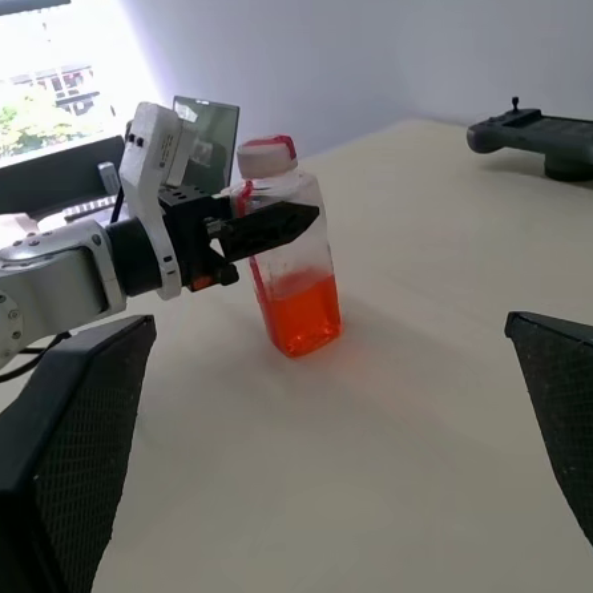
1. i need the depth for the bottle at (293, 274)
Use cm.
about 37.4 centimetres
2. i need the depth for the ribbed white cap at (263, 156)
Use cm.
about 34.2 centimetres
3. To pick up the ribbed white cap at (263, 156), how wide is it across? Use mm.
about 25 millimetres
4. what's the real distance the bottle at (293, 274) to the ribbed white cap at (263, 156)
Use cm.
about 8.6 centimetres
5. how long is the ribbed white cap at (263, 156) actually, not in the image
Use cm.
about 3.9 centimetres
